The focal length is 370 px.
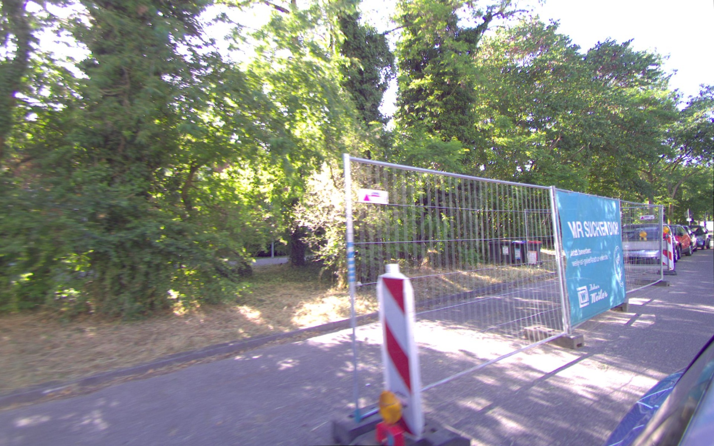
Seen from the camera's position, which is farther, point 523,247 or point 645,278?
point 523,247

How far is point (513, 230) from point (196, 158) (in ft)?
41.6

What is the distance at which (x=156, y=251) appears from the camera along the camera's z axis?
549cm

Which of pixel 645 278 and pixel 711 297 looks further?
pixel 645 278

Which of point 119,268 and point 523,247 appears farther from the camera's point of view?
point 523,247

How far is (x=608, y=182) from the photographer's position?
21378mm

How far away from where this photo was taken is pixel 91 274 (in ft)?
18.3

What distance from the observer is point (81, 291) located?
504 centimetres

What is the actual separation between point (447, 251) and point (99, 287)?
977 cm

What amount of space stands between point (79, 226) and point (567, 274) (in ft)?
21.3

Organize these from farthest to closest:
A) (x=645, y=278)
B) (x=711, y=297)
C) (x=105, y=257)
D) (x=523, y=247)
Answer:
(x=523, y=247)
(x=645, y=278)
(x=711, y=297)
(x=105, y=257)

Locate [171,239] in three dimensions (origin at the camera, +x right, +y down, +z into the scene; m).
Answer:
(-2.77, 0.31, 5.68)

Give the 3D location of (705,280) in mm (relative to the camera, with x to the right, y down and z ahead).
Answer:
(9077, 1530, 9479)

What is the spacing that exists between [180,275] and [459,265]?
28.7 ft

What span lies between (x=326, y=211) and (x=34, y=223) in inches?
226

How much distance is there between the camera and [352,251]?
8.54m

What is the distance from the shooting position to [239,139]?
5.32 metres

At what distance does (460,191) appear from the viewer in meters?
11.9

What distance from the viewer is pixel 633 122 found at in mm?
19396

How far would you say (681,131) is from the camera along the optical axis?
25.0 metres

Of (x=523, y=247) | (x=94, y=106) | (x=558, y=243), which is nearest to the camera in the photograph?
(x=558, y=243)

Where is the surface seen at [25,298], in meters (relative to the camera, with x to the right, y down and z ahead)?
(-4.78, 1.12, 5.40)

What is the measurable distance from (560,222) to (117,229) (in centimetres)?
631
